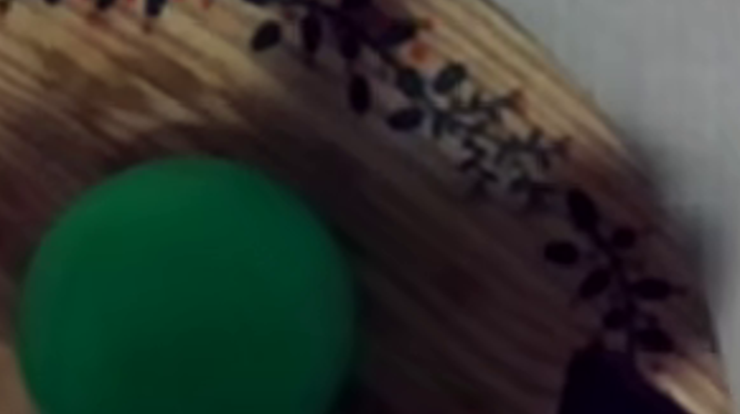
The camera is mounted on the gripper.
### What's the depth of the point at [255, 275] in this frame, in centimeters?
16.9 centimeters

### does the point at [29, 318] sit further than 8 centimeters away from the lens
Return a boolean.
true

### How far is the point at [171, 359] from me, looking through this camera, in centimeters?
16.6 centimeters

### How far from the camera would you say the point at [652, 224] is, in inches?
7.5 inches

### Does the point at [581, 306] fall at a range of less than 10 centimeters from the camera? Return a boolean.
false

